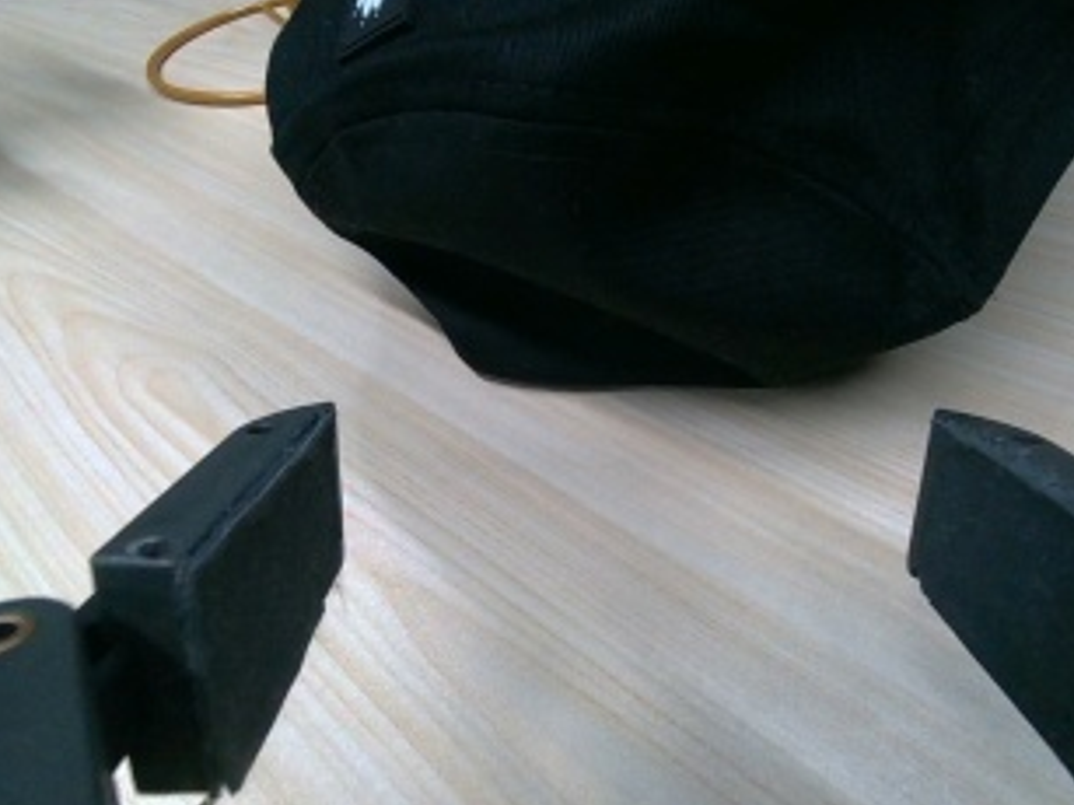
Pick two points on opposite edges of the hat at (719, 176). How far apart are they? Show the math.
Actual size ≈ 16.9 cm
Edges: (292, 176), (1058, 176)
Size in the image = 1058 − 292 = 766 px
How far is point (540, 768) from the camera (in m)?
0.126
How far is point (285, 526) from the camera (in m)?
0.080
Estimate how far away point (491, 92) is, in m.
0.135
